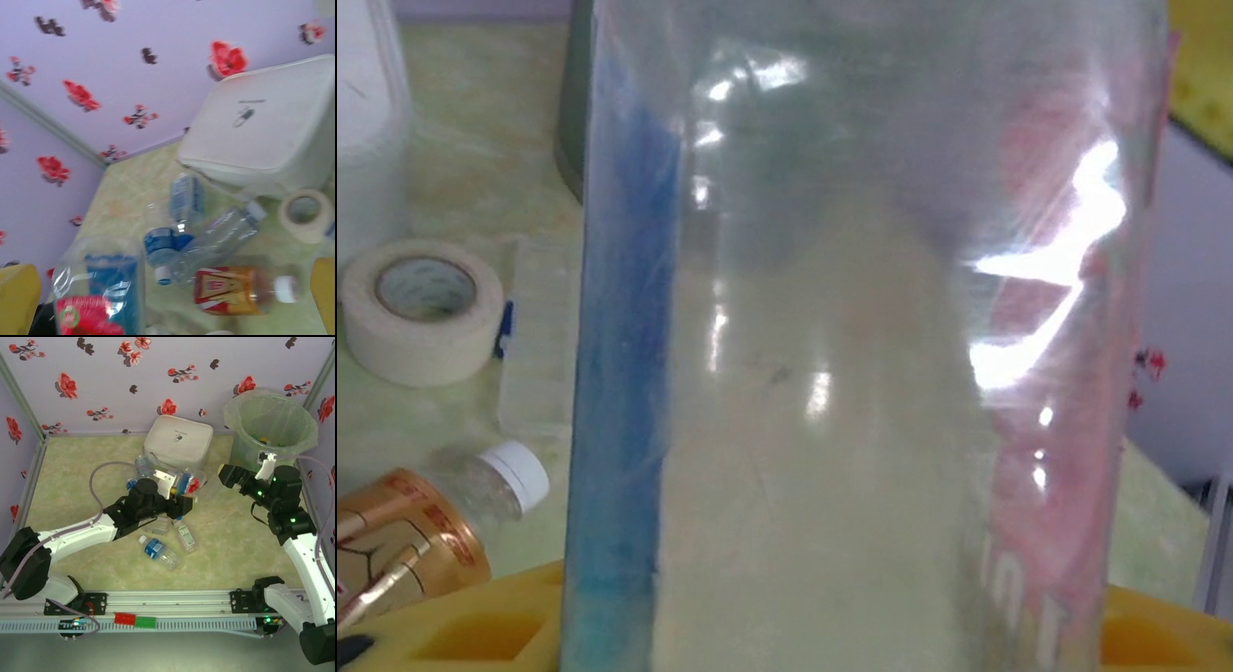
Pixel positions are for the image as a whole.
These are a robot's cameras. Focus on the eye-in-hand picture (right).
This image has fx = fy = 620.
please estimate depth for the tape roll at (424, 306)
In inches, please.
11.4 inches or so.
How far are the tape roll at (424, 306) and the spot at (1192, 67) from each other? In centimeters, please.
Roughly 31.2 centimeters in a straight line.
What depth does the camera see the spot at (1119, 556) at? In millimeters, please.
About 440 millimeters.
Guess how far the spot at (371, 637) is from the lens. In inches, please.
Looks like 2.5 inches.
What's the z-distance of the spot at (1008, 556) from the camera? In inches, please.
Depth: 2.2 inches.
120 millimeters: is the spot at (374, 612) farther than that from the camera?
Yes
